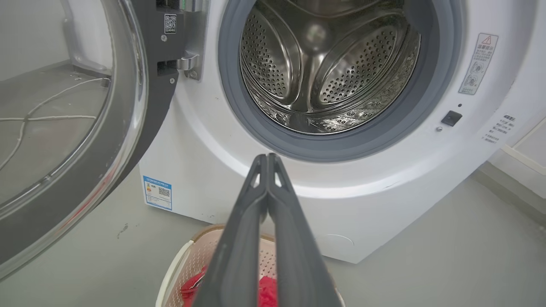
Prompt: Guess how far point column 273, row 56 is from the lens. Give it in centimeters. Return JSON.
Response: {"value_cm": 66.6}

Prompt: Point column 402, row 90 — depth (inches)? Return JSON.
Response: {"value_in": 14.2}

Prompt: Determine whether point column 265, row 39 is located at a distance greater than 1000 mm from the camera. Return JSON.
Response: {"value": false}

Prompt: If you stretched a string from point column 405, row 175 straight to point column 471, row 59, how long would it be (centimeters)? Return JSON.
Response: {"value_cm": 20.9}

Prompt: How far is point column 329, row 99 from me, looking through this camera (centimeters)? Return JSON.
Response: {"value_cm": 73.2}

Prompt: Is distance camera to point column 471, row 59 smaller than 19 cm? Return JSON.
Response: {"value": false}

